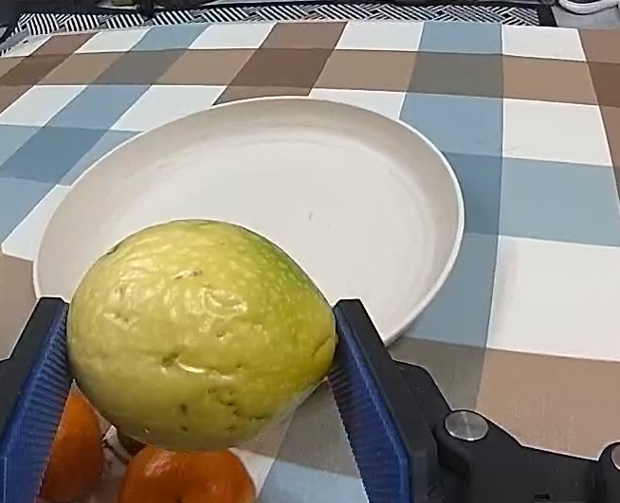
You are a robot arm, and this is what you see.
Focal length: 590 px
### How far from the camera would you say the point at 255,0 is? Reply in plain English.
The camera's distance to the point at 255,0 comes out to 1791mm.

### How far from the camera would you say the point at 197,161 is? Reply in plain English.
The camera's distance to the point at 197,161 comes out to 322mm.

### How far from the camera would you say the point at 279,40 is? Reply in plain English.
The camera's distance to the point at 279,40 comes out to 458mm.

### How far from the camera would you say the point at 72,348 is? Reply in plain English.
The camera's distance to the point at 72,348 comes out to 100mm.

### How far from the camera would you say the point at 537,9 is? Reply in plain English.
The camera's distance to the point at 537,9 comes out to 1499mm.

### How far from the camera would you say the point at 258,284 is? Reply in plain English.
The camera's distance to the point at 258,284 comes out to 101mm.

